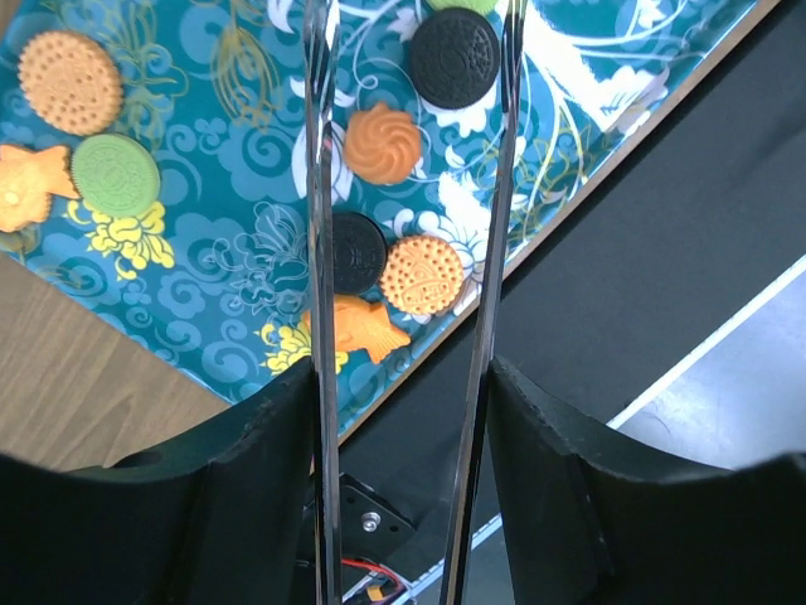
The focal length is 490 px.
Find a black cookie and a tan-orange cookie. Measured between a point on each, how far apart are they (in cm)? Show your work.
Black cookie: pixel (455, 59), depth ≈ 23.9 cm
Tan-orange cookie: pixel (68, 74), depth ≈ 24.3 cm
Offset in the image plane ≈ 19.2 cm
Depth offset = 24.3 - 23.9 = 0.4 cm
Distance = sqrt(offset in the image plane^2 + depth offset^2) = sqrt(19.2^2 + 0.4^2) = 19.2 cm
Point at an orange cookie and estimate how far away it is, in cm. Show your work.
Location: (423, 274)
Opposite edges: (410, 313), (436, 238)
Size in pixels = sqrt((436 - 410)^2 + (313 - 238)^2) = 79 px
Physical size ≈ 4.7 cm
Depth = focal length * physical size / size in pixels = 490 * 4.7 / 79 = 29.2 cm
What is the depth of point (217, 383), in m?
0.310
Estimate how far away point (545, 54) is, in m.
0.254
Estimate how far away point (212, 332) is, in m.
0.306
